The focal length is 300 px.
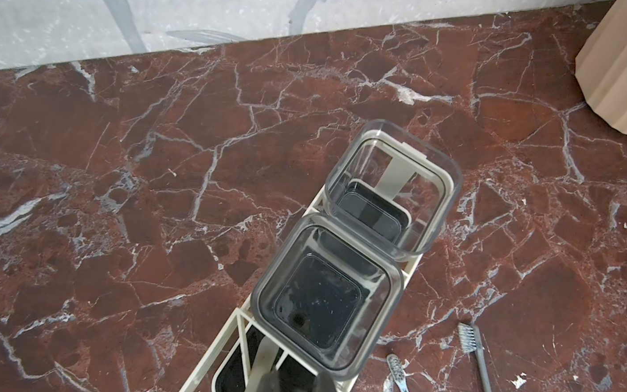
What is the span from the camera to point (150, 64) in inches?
14.48

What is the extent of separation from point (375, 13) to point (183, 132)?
285 mm

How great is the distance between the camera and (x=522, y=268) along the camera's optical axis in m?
0.303

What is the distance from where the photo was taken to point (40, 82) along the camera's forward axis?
1.148 feet

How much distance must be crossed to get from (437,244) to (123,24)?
42.9 cm

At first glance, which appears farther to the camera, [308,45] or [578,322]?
[308,45]

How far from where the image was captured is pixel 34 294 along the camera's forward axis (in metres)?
0.266

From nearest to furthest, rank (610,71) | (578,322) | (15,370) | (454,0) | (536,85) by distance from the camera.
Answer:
(15,370) → (578,322) → (610,71) → (536,85) → (454,0)

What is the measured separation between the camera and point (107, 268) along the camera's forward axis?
0.279m

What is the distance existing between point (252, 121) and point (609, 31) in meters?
0.390

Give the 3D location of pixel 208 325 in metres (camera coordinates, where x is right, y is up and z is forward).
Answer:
(-0.099, -0.114, 0.267)

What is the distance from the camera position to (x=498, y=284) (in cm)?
29.6

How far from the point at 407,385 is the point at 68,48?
1.692 feet

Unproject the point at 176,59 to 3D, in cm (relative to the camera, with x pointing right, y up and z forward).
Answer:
(-17.0, 15.6, 37.1)

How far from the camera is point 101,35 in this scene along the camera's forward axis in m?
0.365

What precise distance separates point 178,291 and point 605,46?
50.4cm

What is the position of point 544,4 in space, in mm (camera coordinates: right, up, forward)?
(312, 242, 444)

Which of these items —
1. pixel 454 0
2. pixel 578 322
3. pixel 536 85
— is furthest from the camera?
pixel 454 0

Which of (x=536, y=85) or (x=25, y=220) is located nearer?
(x=25, y=220)

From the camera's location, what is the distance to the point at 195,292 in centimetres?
27.6

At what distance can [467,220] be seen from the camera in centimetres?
31.8

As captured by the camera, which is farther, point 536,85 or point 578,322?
point 536,85

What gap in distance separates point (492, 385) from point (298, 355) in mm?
209
